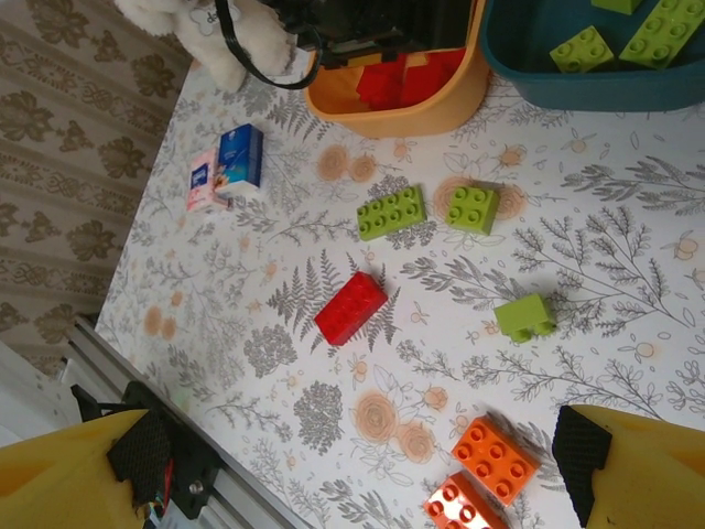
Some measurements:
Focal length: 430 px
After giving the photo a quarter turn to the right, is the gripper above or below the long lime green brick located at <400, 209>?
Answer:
Above
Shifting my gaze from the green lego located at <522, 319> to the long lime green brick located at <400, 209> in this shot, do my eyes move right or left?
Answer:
Left
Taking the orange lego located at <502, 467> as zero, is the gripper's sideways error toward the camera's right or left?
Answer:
Left
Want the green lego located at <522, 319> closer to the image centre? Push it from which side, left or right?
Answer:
Right
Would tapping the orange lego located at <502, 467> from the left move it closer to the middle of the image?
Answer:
No
